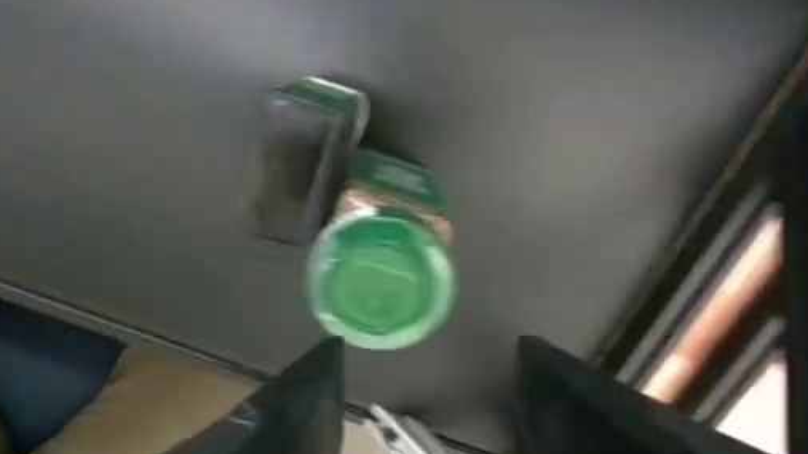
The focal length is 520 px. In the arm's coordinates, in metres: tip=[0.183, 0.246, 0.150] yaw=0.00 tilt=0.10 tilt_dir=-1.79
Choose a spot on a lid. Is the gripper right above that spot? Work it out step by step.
Lid: at (380, 270)
Going straight down, the gripper lands at: (433, 266)
Offset right in the image ~ -0.015 m
Offset up in the image ~ -0.001 m
Image right, in the arm's axes = (cos(yaw), sin(yaw)) = (cos(0.00), sin(0.00)) = (1.000, 0.000)
Image up, in the arm's axes = (-sin(yaw), cos(yaw)) = (0.000, 1.000)
Move = offset right * image right + offset up * image up = -0.015 * (1.000, 0.000) + (-0.001) * (0.000, 1.000) = (-0.015, -0.001) m
Goal = tip + move = (0.183, 0.246) + (-0.015, -0.001) = (0.168, 0.245) m
Length of the move = sqrt((-0.015)**2 + (-0.001)**2) = 0.015 m
Lined up (within 0.02 m)? 0.015 < 0.02, so yes
